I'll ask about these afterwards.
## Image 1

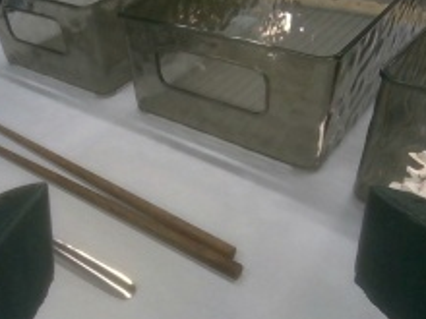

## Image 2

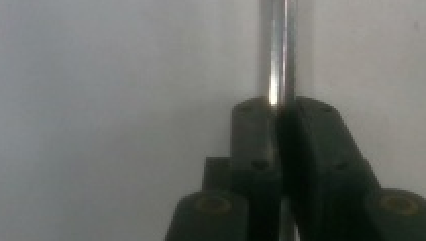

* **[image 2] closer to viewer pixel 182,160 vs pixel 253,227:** pixel 253,227
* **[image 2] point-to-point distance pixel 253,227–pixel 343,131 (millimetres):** 24
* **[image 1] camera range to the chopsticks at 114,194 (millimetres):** 256
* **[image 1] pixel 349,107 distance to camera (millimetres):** 276
